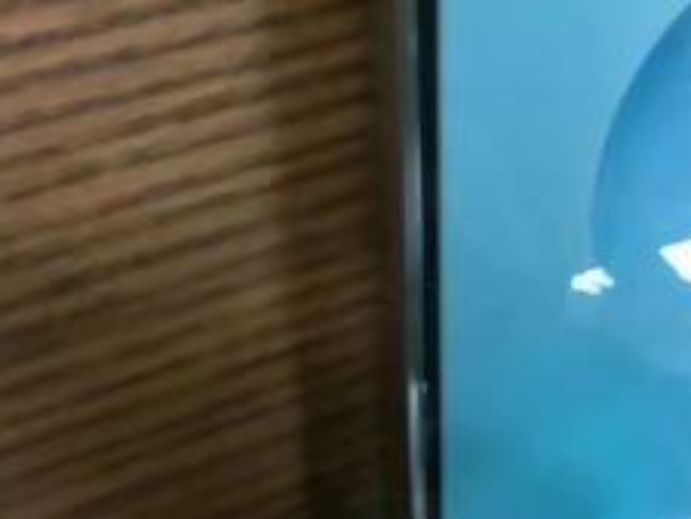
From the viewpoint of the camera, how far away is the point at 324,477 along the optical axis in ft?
0.30

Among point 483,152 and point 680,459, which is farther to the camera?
point 680,459

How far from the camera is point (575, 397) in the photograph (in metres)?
0.09

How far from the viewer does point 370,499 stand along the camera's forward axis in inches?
3.69

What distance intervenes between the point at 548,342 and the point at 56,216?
0.126 ft

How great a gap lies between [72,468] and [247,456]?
0.01 m

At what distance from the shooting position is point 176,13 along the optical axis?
0.07m

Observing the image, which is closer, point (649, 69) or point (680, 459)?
point (649, 69)

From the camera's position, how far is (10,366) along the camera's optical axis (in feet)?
0.25

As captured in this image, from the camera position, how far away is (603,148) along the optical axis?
75 mm

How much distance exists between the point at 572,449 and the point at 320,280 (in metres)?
0.03

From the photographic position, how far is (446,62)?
0.07 m

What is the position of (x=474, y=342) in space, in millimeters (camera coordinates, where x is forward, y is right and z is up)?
(80, 11, -7)

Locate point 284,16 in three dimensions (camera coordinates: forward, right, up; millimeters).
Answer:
(71, -4, 17)

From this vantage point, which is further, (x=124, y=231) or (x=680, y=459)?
(x=680, y=459)

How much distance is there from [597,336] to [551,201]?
15 millimetres

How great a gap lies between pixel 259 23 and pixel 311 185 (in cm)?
1.3

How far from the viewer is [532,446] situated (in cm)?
8.8

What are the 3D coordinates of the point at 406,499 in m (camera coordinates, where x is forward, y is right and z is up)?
(0.090, 0.006, -0.022)

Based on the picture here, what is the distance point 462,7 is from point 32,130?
29 millimetres

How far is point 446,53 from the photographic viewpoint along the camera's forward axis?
0.07 meters
